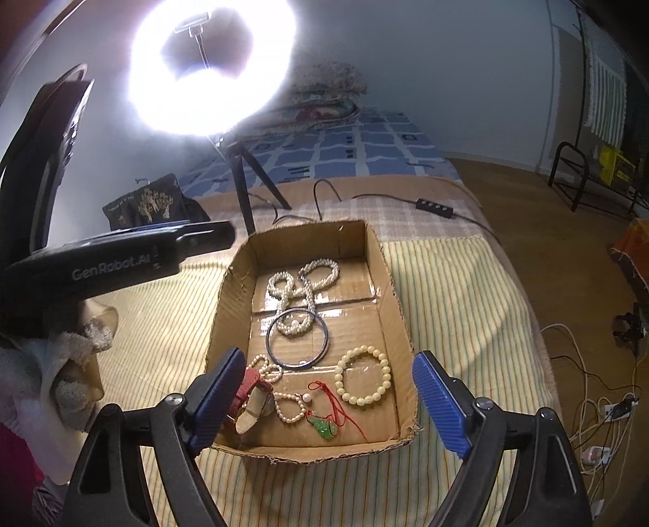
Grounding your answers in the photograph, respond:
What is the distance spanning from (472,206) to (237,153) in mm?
459

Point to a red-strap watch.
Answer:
(252, 401)

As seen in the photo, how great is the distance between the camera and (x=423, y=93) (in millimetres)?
1138

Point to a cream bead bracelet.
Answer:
(362, 381)

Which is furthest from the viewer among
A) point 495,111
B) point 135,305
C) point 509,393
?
point 495,111

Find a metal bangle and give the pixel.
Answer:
[269, 345]

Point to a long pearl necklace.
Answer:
[302,283]

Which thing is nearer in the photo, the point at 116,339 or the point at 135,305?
the point at 116,339

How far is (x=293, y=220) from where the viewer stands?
447 mm

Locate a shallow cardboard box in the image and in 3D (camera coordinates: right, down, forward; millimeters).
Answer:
[389,283], at (61, 2, 241)

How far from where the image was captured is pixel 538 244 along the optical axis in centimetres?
80.0

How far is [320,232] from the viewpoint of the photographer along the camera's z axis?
12.74 inches

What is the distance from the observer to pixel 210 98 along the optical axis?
273mm

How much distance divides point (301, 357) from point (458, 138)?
1.760m

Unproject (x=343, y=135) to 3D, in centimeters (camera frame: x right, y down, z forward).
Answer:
(6.6, -57.9, 86.6)

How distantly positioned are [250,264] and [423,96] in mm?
1574

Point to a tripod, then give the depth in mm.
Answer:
[243,190], 389 mm

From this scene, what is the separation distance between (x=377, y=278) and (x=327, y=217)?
0.645 feet

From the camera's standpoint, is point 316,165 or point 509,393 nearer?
point 509,393

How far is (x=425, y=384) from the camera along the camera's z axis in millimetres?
100

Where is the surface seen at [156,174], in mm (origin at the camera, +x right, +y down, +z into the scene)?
(-649, -411, 728)

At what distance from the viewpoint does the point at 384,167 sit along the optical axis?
23.64 inches

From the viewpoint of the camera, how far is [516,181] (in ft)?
3.885
